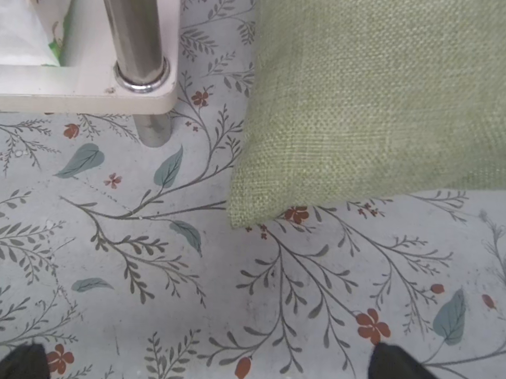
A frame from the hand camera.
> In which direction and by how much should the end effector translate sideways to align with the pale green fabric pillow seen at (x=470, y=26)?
Right by 10.9cm.
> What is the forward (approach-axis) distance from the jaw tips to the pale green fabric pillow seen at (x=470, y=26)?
9.4cm.
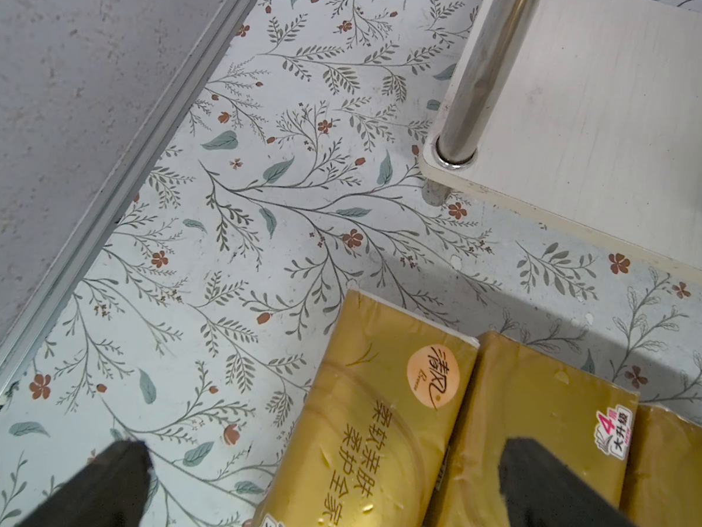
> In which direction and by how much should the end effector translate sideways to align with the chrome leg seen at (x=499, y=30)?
Right by 7.5cm.
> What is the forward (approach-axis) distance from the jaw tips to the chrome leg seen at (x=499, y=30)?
13.7cm.
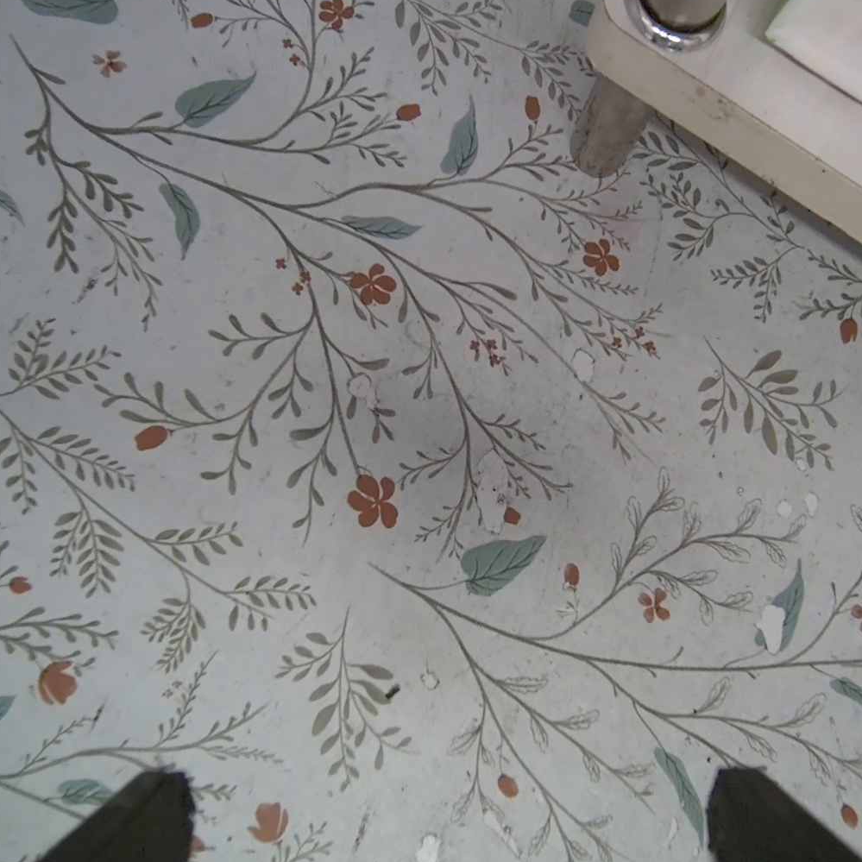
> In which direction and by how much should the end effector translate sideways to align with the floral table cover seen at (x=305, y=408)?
Left by 5.7cm.
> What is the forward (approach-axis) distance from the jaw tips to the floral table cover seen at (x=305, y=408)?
13.3cm.
